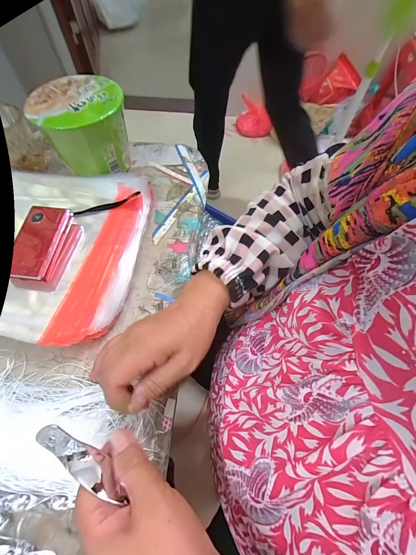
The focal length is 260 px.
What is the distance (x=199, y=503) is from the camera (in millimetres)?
929

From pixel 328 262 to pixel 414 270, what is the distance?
0.059 meters

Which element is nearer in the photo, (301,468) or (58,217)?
(301,468)

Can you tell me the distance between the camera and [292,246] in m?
0.295

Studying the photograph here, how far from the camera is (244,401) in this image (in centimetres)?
24.3

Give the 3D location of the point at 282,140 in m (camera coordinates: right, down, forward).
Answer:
(0.350, -0.643, 1.241)

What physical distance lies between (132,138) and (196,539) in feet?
8.016

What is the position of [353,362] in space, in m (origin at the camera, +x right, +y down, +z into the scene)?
(0.086, 0.051, 0.157)

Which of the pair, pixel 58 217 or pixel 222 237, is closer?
pixel 222 237

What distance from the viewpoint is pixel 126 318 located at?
0.328 meters

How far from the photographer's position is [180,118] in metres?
1.956

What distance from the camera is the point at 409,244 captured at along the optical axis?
147mm

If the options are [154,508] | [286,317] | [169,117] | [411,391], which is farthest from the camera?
[169,117]

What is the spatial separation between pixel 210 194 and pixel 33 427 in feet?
4.132

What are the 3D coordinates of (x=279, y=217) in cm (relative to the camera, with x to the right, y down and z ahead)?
(8.0, -6.6, 29.1)

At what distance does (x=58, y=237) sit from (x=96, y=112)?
7.13 inches

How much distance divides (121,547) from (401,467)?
0.163 meters

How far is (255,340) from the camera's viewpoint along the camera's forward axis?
27.5 cm

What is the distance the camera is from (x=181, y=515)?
0.164 meters

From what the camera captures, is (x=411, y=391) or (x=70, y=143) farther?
(x=70, y=143)

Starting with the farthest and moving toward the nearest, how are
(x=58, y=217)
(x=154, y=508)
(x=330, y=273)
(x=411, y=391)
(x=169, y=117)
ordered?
(x=169, y=117), (x=58, y=217), (x=330, y=273), (x=154, y=508), (x=411, y=391)

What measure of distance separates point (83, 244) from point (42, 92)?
0.777 feet

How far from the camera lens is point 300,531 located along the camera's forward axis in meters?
0.183
